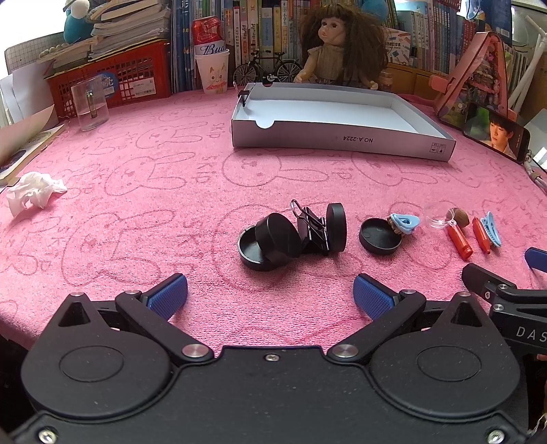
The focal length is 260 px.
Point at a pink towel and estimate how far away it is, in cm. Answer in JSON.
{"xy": [137, 178], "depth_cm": 24.9}
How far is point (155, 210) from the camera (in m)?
0.208
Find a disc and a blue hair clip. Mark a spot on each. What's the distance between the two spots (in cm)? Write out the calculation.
Disc: at (337, 222), depth ≈ 15.7 cm
Blue hair clip: at (405, 222), depth ≈ 18.6 cm
Gap in the image plane ≈ 6.7 cm
Depth gap = 18.6 - 15.7 = 2.9 cm
Straight-line distance = sqrt(gap in the image plane^2 + depth gap^2) = sqrt(6.7^2 + 2.9^2) = 7.3 cm
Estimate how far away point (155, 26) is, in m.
0.411
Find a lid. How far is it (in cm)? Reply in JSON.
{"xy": [250, 253], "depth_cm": 16.9}
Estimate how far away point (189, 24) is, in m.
0.440
